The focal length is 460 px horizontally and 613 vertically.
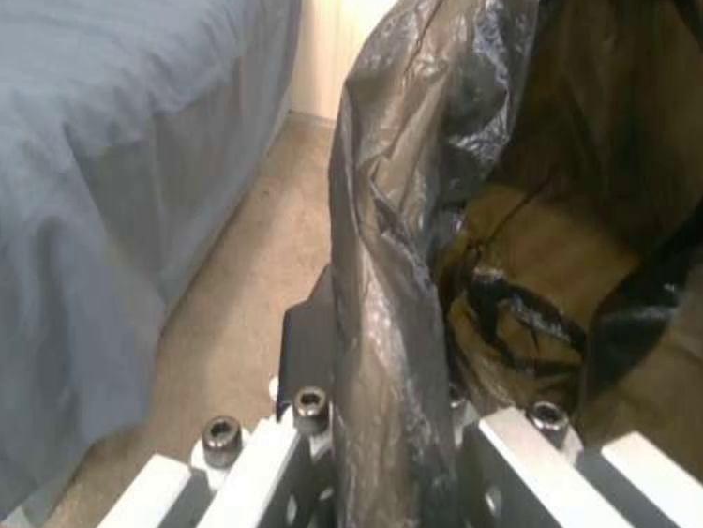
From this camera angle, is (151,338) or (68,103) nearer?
(68,103)

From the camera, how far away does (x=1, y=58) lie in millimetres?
305

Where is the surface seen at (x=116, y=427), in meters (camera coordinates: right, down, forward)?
(-0.173, 0.090, 0.323)

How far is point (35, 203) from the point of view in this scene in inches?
9.86

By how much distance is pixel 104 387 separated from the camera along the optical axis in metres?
0.305

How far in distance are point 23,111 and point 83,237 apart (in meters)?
0.069

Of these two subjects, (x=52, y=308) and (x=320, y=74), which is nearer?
(x=52, y=308)

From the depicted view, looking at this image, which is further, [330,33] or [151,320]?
[330,33]

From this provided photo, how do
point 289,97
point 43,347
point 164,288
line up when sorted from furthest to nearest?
point 289,97, point 164,288, point 43,347

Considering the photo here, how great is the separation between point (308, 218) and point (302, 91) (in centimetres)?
29.5

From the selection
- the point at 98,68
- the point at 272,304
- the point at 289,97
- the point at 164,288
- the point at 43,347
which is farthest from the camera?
the point at 289,97

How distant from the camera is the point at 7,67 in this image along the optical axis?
0.298 meters

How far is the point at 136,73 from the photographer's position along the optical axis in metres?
0.347

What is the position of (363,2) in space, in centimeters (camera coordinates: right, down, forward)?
(1.8, -35.8, 85.9)

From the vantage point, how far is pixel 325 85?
944mm

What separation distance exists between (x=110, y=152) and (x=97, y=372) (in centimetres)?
11.4

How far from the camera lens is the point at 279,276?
2.169 feet

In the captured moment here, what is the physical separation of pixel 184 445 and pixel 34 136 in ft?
0.960

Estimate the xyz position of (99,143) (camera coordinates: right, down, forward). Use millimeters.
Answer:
(-172, -62, 302)

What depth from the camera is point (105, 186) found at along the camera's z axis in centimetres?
30.3

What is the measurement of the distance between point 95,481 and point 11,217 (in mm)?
275

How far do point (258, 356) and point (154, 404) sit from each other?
128mm

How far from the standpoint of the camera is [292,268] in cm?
67.4
